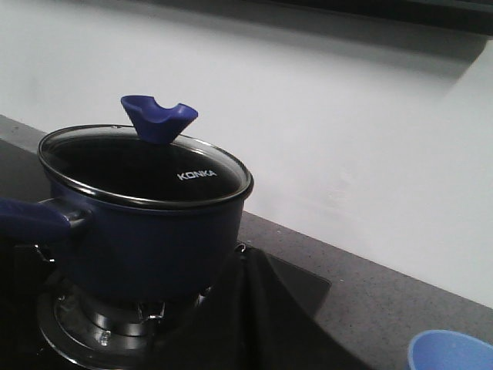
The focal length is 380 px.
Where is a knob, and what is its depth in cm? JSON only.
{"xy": [159, 116], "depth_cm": 30.0}
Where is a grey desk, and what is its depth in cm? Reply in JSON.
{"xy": [385, 300], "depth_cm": 45.6}
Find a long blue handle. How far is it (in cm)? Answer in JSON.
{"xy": [35, 220], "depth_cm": 22.8}
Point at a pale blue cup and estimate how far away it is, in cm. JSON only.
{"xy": [451, 350], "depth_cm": 24.9}
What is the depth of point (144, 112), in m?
0.30
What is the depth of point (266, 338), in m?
0.07
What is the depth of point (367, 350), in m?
0.38
